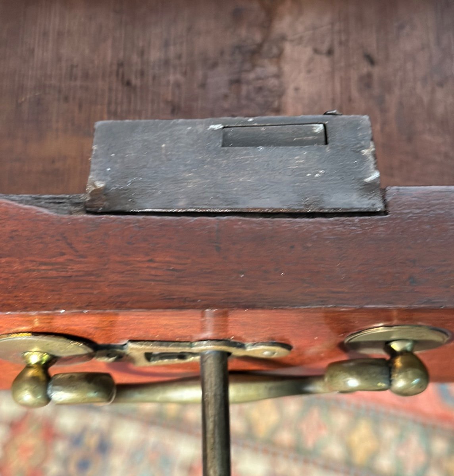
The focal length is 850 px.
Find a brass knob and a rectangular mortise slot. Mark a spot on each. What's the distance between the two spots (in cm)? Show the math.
Brass knob: at (33, 380), depth ≈ 23.0 cm
Rectangular mortise slot: at (275, 136), depth ≈ 21.2 cm
Gap in the image plane ≈ 9.1 cm
Depth gap = 23.0 − 21.2 = 1.8 cm
Total distance = √(gap in the image plane² + depth gap²) = √(9.1² + 1.8²) = 9.3 cm
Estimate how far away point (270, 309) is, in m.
0.19
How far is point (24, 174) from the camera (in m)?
0.24
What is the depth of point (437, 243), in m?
0.20
